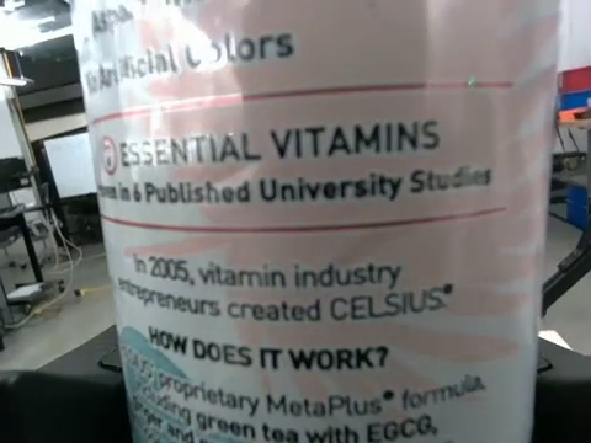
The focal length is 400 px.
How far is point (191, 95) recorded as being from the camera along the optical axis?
3.9cm

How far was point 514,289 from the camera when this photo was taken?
0.046m

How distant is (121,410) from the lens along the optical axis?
5.0 centimetres

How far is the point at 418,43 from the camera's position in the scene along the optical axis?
0.127 ft

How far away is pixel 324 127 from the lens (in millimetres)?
39

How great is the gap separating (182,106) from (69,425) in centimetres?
3.5

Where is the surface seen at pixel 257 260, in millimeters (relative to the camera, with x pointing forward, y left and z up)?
(42, 4, -4)

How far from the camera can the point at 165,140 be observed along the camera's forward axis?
41mm

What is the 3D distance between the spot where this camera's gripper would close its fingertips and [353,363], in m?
0.067

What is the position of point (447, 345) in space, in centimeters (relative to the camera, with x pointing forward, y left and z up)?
(4.3, -1.6, -1.3)

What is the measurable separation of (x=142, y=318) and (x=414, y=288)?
0.100 ft

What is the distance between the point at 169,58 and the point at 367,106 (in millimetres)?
20

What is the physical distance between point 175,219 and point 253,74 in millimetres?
17

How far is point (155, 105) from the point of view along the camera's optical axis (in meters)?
0.040

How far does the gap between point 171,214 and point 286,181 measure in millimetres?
13

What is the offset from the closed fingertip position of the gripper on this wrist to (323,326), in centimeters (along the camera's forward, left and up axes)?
(-6.7, -0.1, 0.9)

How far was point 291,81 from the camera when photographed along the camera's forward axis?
38 mm

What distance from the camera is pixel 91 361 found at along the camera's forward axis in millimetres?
60

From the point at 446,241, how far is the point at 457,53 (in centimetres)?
1.8

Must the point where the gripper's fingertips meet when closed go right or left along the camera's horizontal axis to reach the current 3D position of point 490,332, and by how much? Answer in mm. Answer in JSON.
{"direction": "right", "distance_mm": 20}

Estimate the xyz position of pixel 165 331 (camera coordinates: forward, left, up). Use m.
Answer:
(0.044, 0.015, -0.012)
